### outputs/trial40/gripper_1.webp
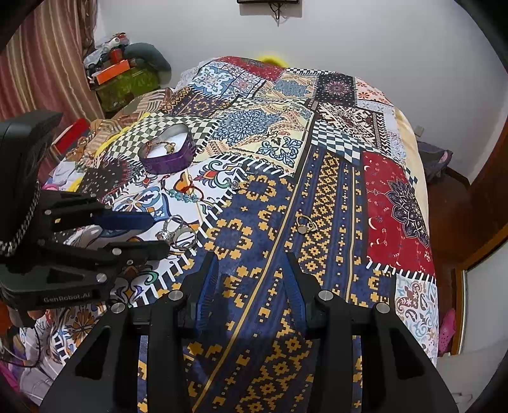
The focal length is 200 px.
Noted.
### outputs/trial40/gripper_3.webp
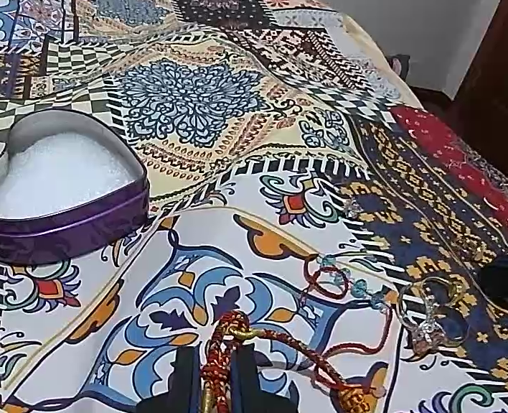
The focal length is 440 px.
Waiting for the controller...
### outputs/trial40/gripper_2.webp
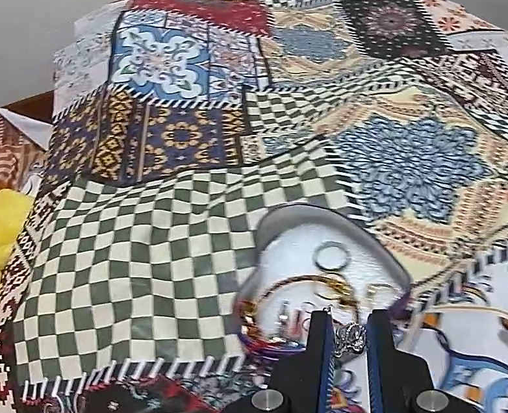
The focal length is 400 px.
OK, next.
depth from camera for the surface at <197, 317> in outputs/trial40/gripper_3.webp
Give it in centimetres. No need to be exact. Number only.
17
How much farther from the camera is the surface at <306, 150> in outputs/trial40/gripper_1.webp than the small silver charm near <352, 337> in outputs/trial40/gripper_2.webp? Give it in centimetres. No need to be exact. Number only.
5
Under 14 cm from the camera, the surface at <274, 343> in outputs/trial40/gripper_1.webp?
Yes.
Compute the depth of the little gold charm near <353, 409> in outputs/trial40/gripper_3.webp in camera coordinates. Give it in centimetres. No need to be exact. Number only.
14
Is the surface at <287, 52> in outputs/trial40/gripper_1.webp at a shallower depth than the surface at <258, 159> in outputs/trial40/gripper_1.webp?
No.
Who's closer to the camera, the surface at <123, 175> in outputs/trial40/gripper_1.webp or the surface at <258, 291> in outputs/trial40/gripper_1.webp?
surface at <258, 291> in outputs/trial40/gripper_1.webp
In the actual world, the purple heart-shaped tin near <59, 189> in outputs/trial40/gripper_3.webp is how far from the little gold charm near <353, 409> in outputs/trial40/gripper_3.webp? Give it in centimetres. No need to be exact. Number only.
18
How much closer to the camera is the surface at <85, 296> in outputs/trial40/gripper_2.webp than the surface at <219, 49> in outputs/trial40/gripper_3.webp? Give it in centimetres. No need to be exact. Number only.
17
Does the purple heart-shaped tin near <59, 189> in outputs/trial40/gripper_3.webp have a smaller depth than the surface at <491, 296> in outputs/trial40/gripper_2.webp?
No.
